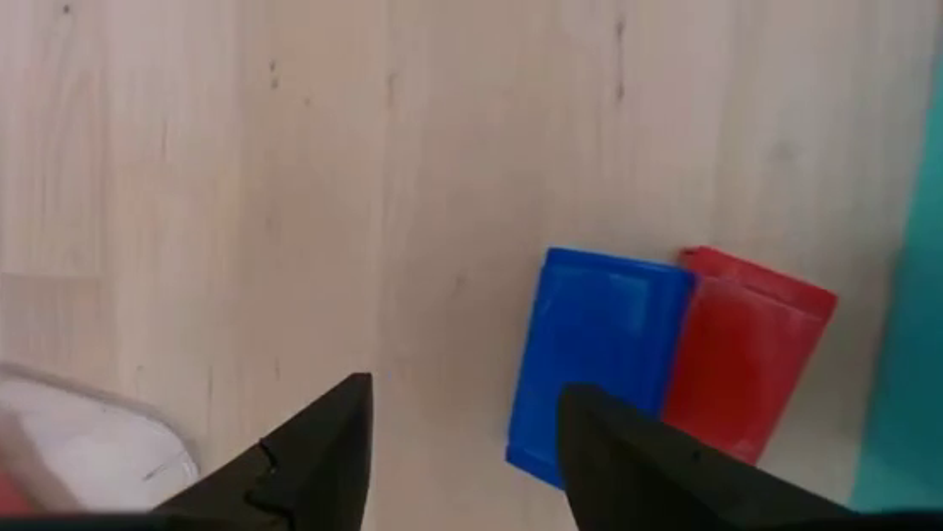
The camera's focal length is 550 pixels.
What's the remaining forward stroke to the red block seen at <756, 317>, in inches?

1.0 in

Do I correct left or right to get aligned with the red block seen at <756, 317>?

Right

